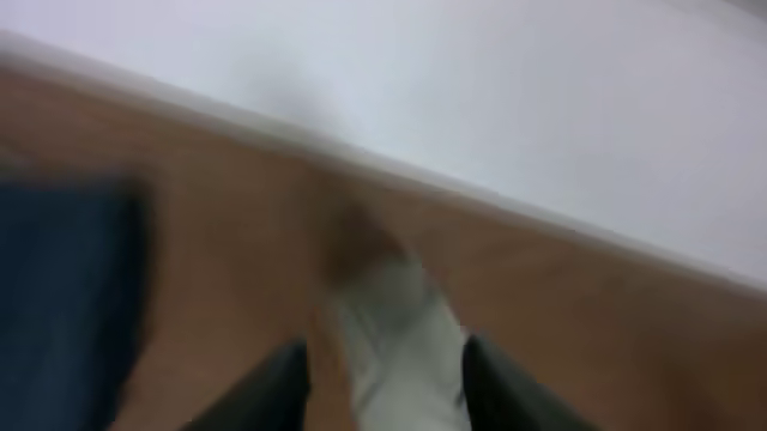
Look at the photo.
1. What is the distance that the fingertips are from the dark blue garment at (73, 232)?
0.448 meters
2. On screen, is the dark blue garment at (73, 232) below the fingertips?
no
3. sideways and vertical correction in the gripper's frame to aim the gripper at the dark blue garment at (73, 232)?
0.327 meters to the left, then 0.121 meters down
